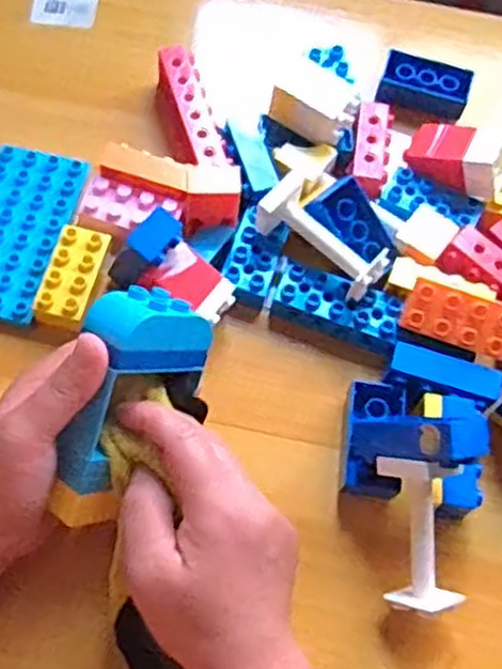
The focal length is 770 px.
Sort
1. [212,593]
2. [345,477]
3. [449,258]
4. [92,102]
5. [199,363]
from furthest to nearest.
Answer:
1. [92,102]
2. [449,258]
3. [345,477]
4. [199,363]
5. [212,593]

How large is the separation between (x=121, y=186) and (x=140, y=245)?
0.081 meters

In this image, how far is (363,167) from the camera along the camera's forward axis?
52.5cm

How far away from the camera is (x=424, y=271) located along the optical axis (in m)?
0.499

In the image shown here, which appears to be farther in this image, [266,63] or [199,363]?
[266,63]

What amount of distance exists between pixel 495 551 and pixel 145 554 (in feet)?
0.715

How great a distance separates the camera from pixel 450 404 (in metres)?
0.454

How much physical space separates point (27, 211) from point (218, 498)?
257 millimetres

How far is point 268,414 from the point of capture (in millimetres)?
476

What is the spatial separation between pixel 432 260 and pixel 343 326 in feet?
0.235

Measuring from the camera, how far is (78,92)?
1.861 feet

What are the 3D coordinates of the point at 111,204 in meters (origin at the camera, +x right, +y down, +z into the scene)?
(-0.092, -0.085, 0.504)

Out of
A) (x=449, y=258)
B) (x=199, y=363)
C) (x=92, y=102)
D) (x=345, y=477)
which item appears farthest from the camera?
(x=92, y=102)

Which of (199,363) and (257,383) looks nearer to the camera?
(199,363)

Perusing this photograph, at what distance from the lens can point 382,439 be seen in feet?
1.423

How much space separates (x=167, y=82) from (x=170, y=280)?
0.549 ft

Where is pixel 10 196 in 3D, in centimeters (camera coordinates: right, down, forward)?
(-16.2, -9.3, 51.3)

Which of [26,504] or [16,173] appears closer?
[26,504]

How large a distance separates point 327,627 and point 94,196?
302 millimetres

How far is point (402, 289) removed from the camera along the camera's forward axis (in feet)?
1.613

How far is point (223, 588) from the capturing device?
1.127 ft

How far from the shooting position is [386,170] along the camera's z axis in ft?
1.742

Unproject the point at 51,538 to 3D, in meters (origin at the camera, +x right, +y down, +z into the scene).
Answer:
(-0.111, 0.113, 0.421)
